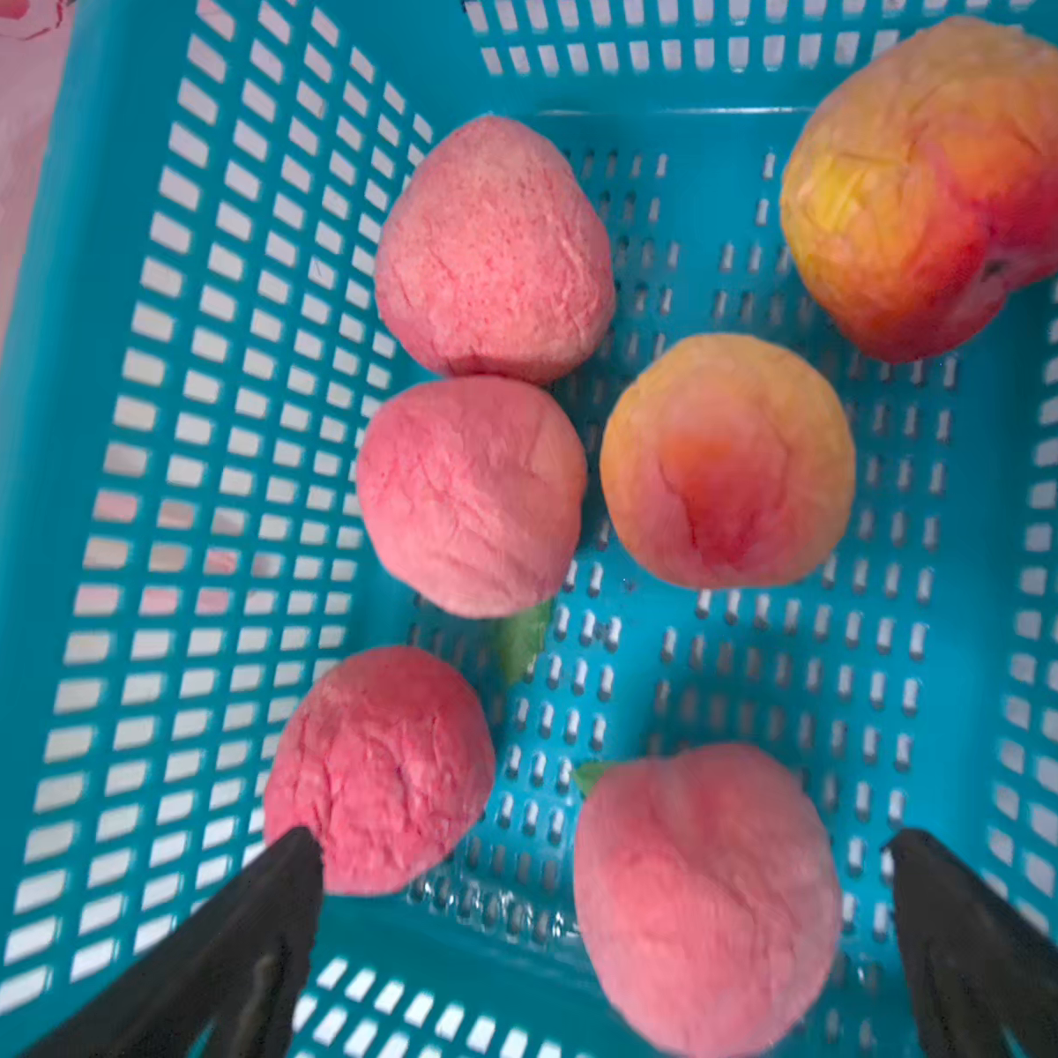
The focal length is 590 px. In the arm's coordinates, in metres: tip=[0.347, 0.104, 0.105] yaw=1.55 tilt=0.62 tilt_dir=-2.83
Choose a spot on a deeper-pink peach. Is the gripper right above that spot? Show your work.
Deeper-pink peach: at (379, 771)
Going straight down, the gripper lands at: (656, 759)
Offset right in the image ≈ -0.071 m
Offset up in the image ≈ -0.002 m
Image right, in the arm's axes = (cos(yaw), sin(yaw)) = (cos(1.55), sin(1.55)) = (0.021, 1.000)
Image up, in the arm's axes = (-sin(yaw), cos(yaw)) = (-1.000, 0.021)
Move = offset right * image right + offset up * image up = -0.071 * (0.021, 1.000) + (-0.002) * (-1.000, 0.021) = (0.001, -0.071) m
Goal = tip + move = (0.347, 0.104) + (0.001, -0.071) = (0.348, 0.033) m
Distance to move = sqrt(0.001^2 + (-0.071)^2) = 0.071 m
Lined up (within 0.02 m)? 0.071 >= 0.02, so no
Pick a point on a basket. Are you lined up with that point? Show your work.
Basket: at (158, 457)
Going straight down, the gripper lands at: (656, 759)
Offset right in the image ≈ -0.119 m
Offset up in the image ≈ 0.073 m
Image right, in the arm's axes = (cos(yaw), sin(yaw)) = (cos(1.55), sin(1.55)) = (0.021, 1.000)
Image up, in the arm's axes = (-sin(yaw), cos(yaw)) = (-1.000, 0.021)
Move = offset right * image right + offset up * image up = -0.119 * (0.021, 1.000) + 0.073 * (-1.000, 0.021) = (-0.075, -0.117) m
Goal = tip + move = (0.347, 0.104) + (-0.075, -0.117) = (0.272, -0.013) m
Distance to move = sqrt((-0.075)^2 + (-0.117)^2) = 0.139 m
Lined up (within 0.02 m)? 0.139 >= 0.02, so no
